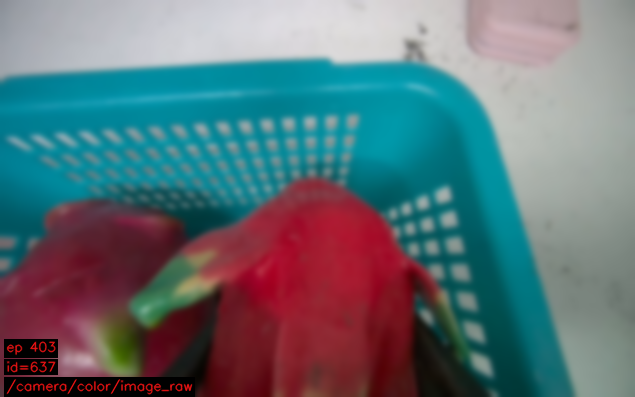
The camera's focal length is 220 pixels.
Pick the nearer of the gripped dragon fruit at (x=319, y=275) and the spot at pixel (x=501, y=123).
gripped dragon fruit at (x=319, y=275)
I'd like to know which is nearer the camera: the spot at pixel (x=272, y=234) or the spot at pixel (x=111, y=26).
spot at pixel (x=272, y=234)
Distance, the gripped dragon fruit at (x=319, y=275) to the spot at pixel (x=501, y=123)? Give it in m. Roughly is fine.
0.24
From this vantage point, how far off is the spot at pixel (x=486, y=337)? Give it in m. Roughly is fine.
0.09
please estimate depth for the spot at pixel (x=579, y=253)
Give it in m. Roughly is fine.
0.18
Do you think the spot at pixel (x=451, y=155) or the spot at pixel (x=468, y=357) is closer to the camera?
spot at pixel (x=468, y=357)
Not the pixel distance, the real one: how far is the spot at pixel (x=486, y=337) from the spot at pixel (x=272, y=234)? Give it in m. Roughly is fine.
0.09
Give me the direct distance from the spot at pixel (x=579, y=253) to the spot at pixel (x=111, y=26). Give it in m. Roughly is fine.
0.48
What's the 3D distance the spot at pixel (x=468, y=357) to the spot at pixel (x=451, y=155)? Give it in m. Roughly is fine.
0.07
